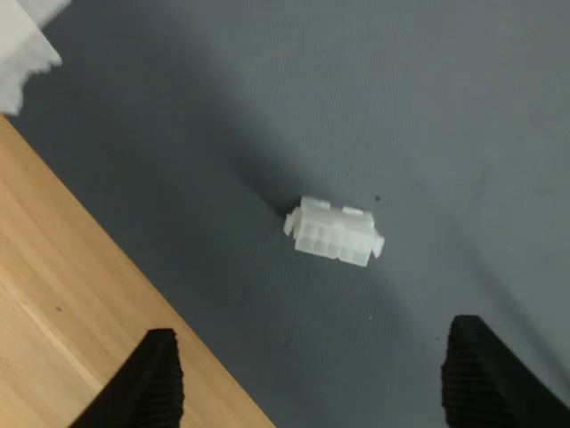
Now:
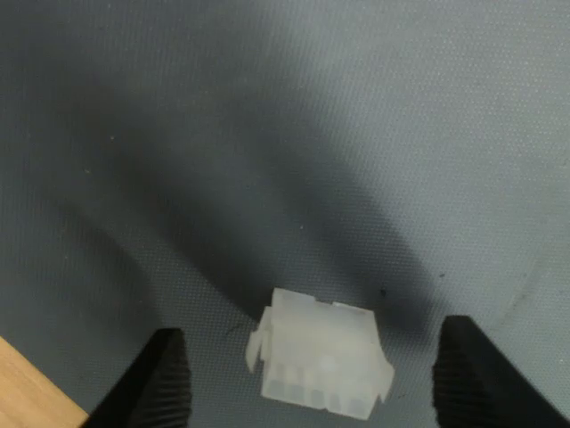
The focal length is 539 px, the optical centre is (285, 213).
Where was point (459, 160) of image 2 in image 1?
[422, 99]
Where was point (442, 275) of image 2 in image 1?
[418, 183]
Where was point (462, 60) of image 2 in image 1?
[419, 32]
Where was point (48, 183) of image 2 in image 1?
[154, 124]
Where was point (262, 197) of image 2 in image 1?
[294, 130]
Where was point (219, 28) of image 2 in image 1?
[267, 17]
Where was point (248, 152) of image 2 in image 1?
[285, 99]
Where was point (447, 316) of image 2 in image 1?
[423, 214]
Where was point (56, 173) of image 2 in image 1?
[160, 117]
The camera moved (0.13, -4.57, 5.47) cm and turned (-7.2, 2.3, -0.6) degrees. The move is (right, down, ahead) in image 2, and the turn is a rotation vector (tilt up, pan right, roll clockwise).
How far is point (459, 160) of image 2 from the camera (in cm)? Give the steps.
Match in image 1: (422, 99)
Lens distortion: small
With the camera's turn undone = (422, 99) rotated by (7.2, -2.3, 0.6) degrees = (405, 29)
Disparity in y = 29 - 160 = -131 px
Pixels from centre = 29 - 213 = -184 px
Depth = (focal length * move down - pixels from centre * move ahead) / disparity = (539 * (-4.57) - (-184) * 5.47) / (-131) = (-2463.23 - (-1006.48)) / (-131) = -1456.75 / (-131) = 11.1 cm
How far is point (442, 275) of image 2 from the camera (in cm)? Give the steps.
Match in image 1: (418, 183)
Lens distortion: small
With the camera's turn undone = (418, 183) rotated by (7.2, -2.3, 0.6) degrees = (398, 116)
Disparity in y = 116 - 275 = -159 px
Pixels from centre = 116 - 213 = -97 px
Depth = (focal length * move down - pixels from centre * move ahead) / disparity = (539 * (-4.57) - (-97) * 5.47) / (-159) = (-2463.23 - (-530.59)) / (-159) = -1932.64 / (-159) = 12.2 cm
